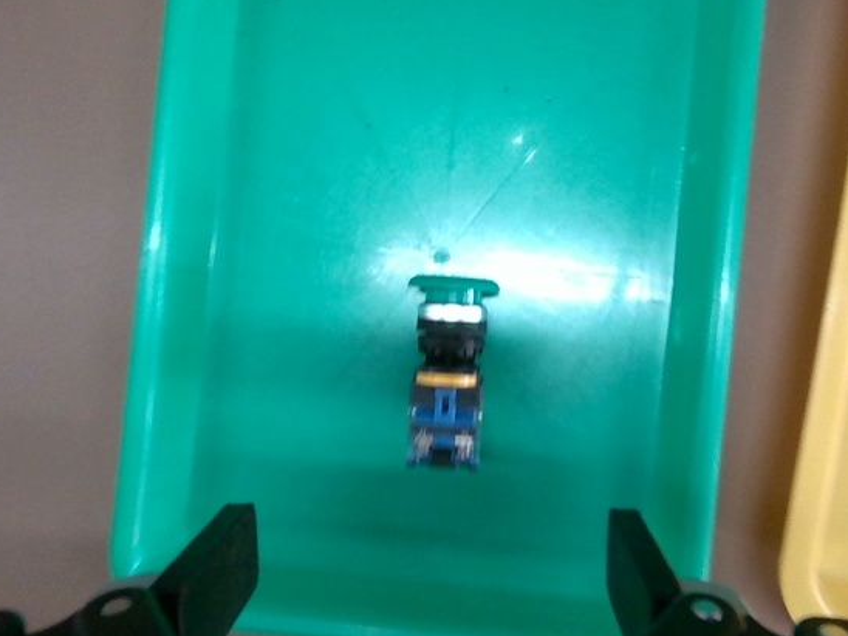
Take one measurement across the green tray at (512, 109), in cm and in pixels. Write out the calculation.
Real span ~ 25.1 cm
Edges: (143, 247), (734, 306)
Span in pixels = sqrt((734 - 143)**2 + (306 - 247)**2) = 594 px
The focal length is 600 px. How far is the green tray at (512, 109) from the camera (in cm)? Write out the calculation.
Depth = focal length * real span / span in pixels = 600 * 25.1 / 594 = 25.4 cm
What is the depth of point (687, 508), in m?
0.254
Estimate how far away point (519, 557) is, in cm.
27.2
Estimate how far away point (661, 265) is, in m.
0.271
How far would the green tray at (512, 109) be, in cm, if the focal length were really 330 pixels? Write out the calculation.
Depth = focal length * real span / span in pixels = 330 * 25.1 / 594 = 13.9 cm
